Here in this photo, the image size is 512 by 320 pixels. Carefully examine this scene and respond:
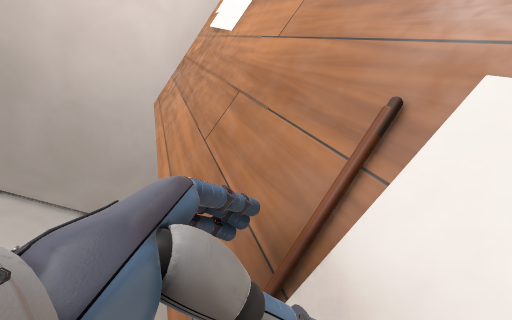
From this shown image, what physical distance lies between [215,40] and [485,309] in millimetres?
791

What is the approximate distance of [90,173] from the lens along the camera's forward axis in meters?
1.466

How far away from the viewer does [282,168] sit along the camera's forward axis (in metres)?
0.234

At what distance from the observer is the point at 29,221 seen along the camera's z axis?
1.296m

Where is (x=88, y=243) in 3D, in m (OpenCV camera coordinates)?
(-0.042, 0.021, 0.057)

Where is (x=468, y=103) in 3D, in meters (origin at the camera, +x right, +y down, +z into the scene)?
(0.128, -0.034, 0.136)

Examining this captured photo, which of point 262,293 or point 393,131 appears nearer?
point 262,293

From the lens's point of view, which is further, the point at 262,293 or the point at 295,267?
the point at 295,267

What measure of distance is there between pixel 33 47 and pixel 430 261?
1.649 m

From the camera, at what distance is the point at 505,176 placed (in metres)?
0.111

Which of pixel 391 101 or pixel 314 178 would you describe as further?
pixel 314 178

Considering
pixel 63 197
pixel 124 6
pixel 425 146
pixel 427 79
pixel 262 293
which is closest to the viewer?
pixel 262 293

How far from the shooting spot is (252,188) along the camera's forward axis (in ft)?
0.837

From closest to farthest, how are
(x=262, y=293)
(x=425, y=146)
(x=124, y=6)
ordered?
(x=262, y=293) < (x=425, y=146) < (x=124, y=6)

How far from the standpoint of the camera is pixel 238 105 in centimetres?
37.9

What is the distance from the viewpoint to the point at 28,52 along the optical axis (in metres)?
1.107

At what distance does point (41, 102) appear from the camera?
121.1 cm

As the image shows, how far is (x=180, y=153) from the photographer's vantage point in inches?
19.08

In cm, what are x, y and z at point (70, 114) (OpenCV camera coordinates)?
(-105.0, -25.8, 128.4)

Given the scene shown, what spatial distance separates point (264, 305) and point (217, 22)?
868mm

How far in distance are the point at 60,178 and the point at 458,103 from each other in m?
1.856

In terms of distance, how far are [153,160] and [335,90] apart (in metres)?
1.576

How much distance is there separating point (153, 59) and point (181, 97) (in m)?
0.806
